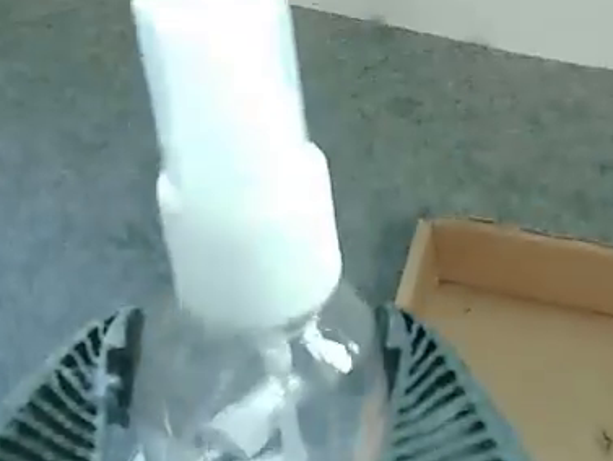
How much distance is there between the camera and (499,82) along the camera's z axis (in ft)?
1.345

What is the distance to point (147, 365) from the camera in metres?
0.112

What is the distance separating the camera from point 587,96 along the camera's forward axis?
39.5cm

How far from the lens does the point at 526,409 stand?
0.295 m

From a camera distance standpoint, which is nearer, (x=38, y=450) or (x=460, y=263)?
(x=38, y=450)

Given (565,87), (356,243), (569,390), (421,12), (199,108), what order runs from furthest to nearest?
(421,12) > (565,87) > (356,243) > (569,390) > (199,108)

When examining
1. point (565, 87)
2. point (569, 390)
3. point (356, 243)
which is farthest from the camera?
point (565, 87)

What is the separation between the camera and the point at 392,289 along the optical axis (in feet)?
1.096

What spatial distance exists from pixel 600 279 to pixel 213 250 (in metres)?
0.239

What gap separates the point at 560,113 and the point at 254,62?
336 mm

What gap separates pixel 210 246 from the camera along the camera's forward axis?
100 millimetres

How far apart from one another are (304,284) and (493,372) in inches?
8.64

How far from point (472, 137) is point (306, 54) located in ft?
0.386

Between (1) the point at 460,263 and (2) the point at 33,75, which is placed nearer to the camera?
(1) the point at 460,263

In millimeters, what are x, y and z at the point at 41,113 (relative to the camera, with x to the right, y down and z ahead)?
(-159, -70, 431)

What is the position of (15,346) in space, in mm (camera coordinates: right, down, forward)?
(-133, 53, 335)

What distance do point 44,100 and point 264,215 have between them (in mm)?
381

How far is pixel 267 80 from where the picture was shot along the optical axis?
3.56 inches

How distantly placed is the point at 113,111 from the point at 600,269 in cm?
27.8

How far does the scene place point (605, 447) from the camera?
283 millimetres

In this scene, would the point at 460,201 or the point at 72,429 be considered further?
the point at 460,201

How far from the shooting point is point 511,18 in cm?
40.9

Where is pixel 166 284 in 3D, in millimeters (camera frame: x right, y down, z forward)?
(-66, 25, 348)
